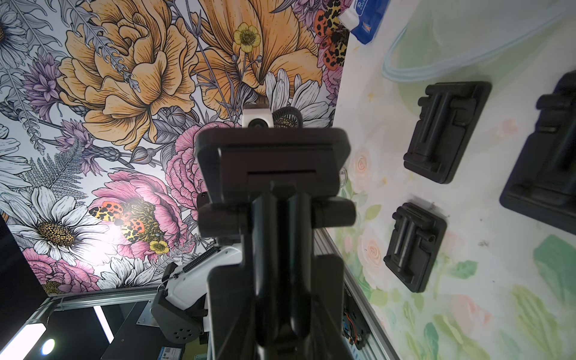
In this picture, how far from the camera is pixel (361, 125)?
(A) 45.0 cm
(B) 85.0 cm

(A) 45.0 cm

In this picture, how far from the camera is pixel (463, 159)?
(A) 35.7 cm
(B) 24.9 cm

(B) 24.9 cm

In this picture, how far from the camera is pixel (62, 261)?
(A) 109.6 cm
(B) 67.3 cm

(B) 67.3 cm

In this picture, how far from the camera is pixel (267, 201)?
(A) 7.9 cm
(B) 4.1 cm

(A) 7.9 cm

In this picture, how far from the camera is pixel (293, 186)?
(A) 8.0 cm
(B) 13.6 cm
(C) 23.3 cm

(A) 8.0 cm

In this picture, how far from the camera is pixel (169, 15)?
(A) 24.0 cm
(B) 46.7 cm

(B) 46.7 cm

